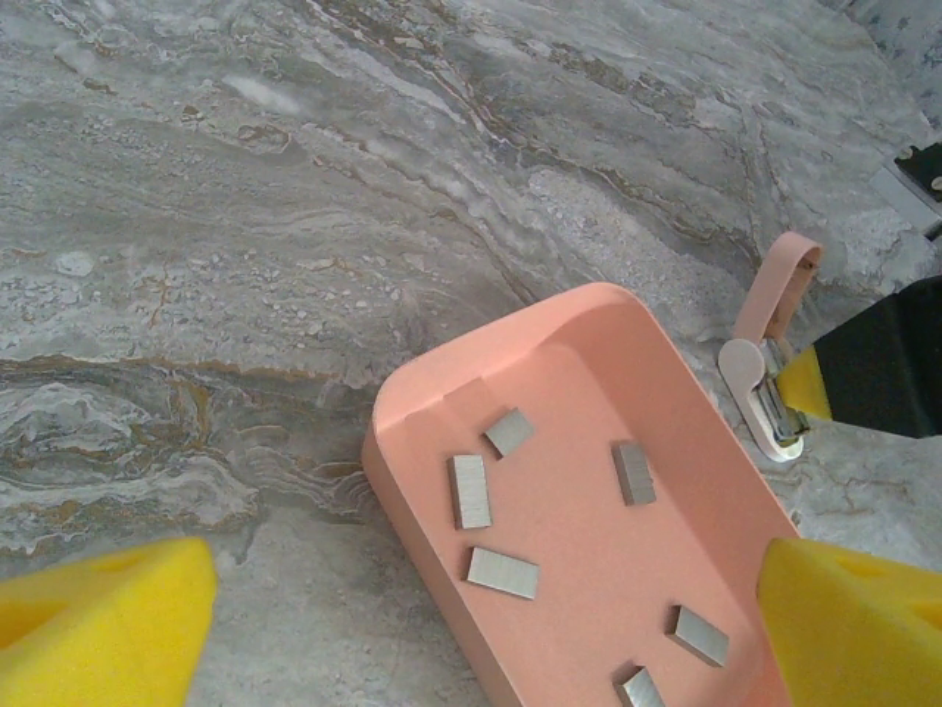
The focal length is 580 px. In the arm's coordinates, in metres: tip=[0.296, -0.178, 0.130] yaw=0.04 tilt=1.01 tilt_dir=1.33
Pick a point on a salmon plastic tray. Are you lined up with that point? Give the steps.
Salmon plastic tray: at (583, 360)
Spot straight below the gripper: (342, 622)
Gap right in the picture ≈ 0.096 m
Gap up in the picture ≈ 0.112 m
Picture right, in the arm's axes = (cos(yaw), sin(yaw)) = (cos(0.04), sin(0.04)) = (0.999, 0.040)
Picture up, in the arm's axes = (-sin(yaw), cos(yaw)) = (-0.040, 0.999)
Move = gap right · picture right + gap up · picture up = 0.096 · (0.999, 0.040) + 0.112 · (-0.040, 0.999) = (0.091, 0.116) m
New position = tip + move = (0.296, -0.178) + (0.091, 0.116) = (0.387, -0.062) m
Length of the move = √(0.091² + 0.116²) = 0.147 m
Lined up (within 0.02 m)? 0.147 ≥ 0.02, so no
